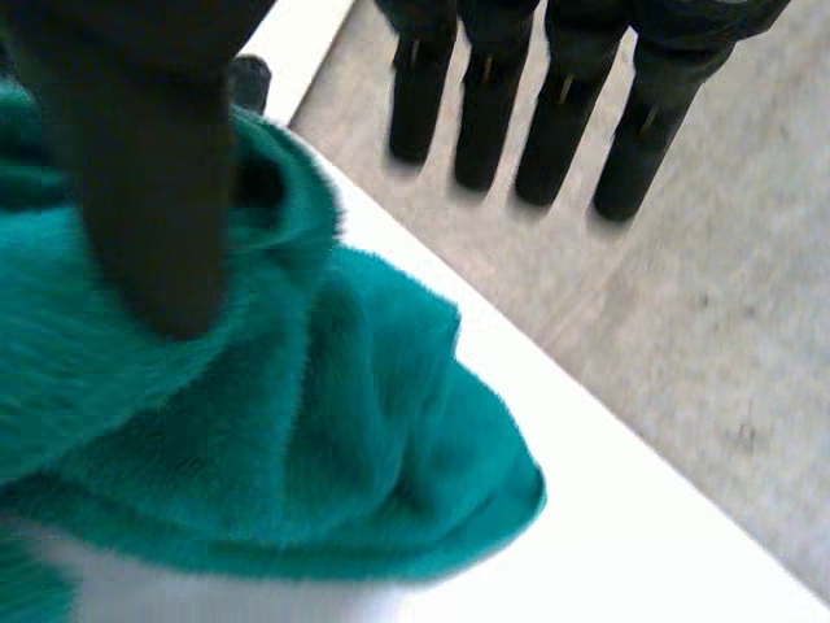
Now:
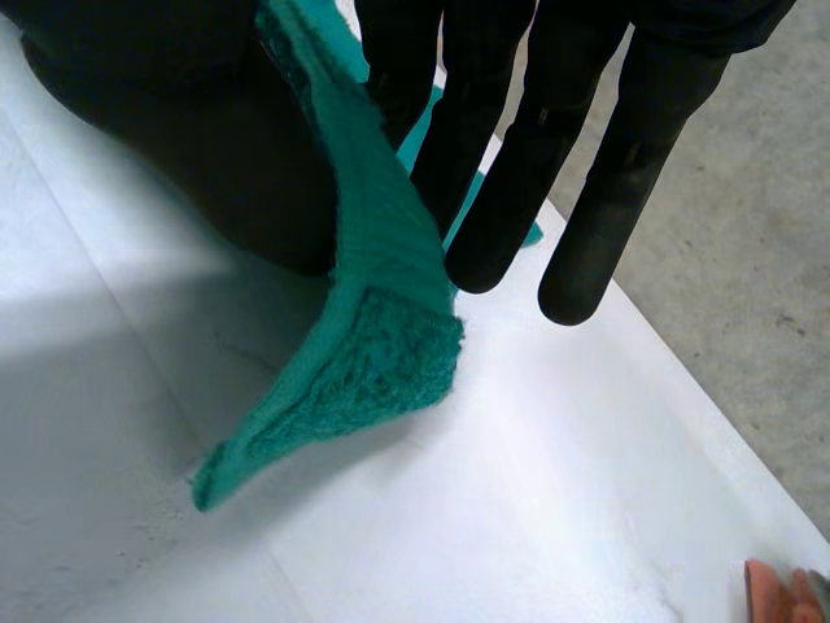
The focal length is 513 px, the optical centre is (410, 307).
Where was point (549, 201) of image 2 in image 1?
[652, 452]
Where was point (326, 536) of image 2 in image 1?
out of view
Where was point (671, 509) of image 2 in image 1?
out of view
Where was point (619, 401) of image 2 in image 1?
out of view
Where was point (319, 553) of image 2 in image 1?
out of view
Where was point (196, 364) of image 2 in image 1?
out of view
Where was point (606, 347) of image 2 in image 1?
out of view
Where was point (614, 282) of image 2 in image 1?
[759, 549]
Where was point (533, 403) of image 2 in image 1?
out of view
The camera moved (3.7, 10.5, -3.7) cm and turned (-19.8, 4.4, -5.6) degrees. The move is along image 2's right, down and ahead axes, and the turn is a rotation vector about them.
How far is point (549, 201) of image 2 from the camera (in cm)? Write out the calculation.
Match in image 1: (652, 452)
Lens distortion: small
With the camera's turn undone = (652, 452) rotated by (19.8, -4.4, 5.6) degrees = (591, 289)
Shift in y = 289 - 201 = 88 px
Pixels from centre = 289 - 307 = -18 px
Depth = (focal length × move down - pixels from centre × move ahead) / shift = (513 × 10.5 - (-18) × (-3.7)) / 88 = (5386.5 - 66.6) / 88 = 5319.9 / 88 = 60.5 cm
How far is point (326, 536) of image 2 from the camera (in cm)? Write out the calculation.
Match in image 1: out of view, so can't triangulate
Depth ≈ 14.3 cm
